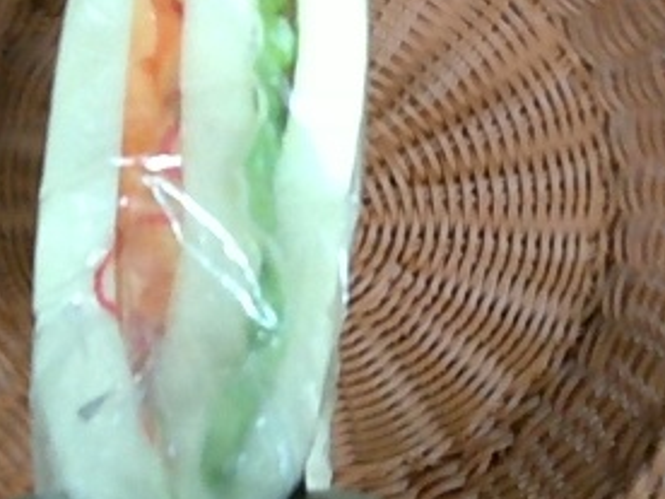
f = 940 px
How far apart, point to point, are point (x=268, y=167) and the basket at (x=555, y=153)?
20.6 cm
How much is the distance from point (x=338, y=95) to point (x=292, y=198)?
1.7 cm
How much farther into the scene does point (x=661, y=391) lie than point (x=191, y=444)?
19.0 cm
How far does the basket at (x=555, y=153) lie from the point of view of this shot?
31.3 cm
